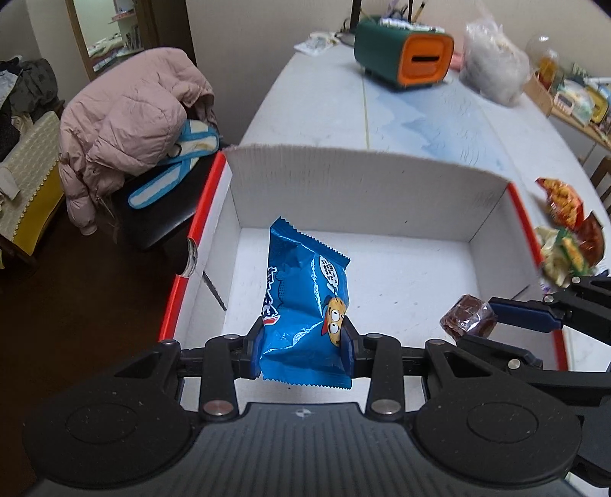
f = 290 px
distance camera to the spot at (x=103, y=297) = 0.99 m.
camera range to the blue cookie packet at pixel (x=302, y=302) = 0.13 m.
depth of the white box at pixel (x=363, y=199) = 0.27 m.
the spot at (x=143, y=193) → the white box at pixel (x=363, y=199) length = 0.72 m.
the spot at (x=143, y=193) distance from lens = 0.74 m.
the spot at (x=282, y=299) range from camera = 0.14 m.
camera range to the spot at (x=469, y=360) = 0.08 m.
